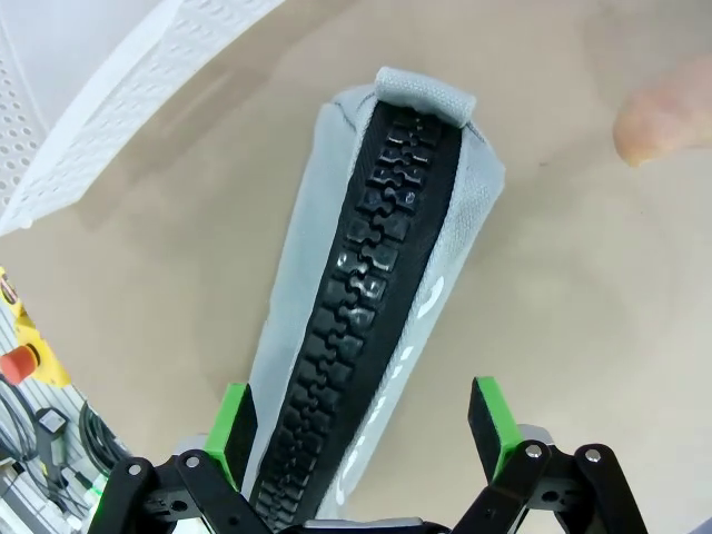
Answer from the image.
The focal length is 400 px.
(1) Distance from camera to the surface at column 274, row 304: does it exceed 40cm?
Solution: No
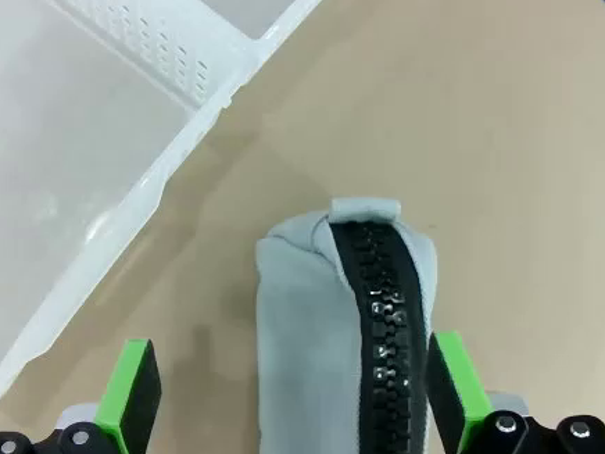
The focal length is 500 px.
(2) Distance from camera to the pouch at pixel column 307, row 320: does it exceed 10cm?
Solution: Yes
